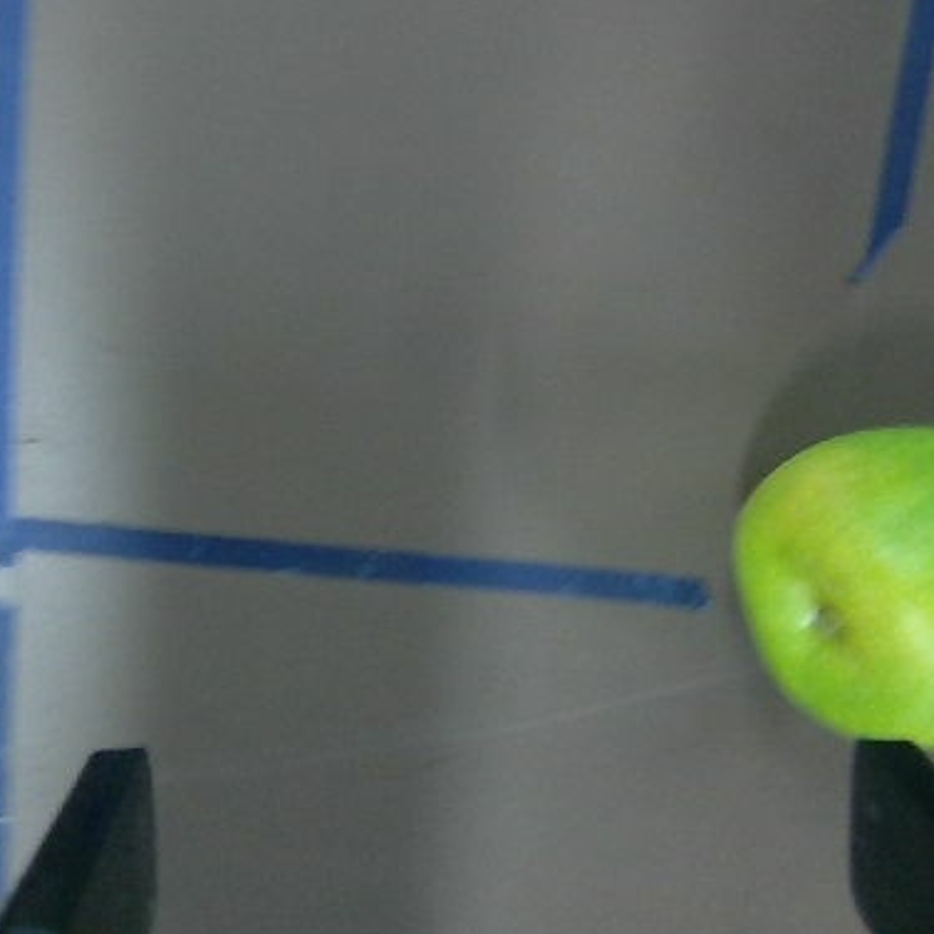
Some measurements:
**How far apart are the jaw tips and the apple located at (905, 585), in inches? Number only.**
6.7

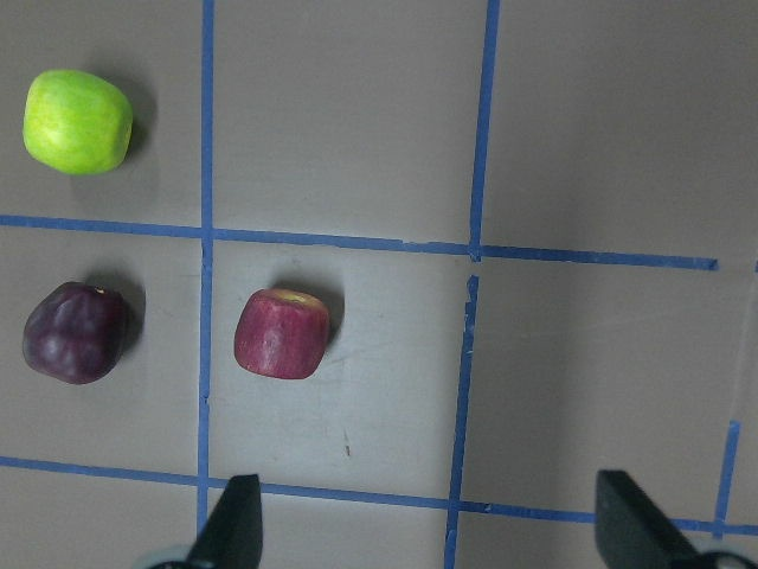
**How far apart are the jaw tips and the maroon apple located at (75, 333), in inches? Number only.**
15.6

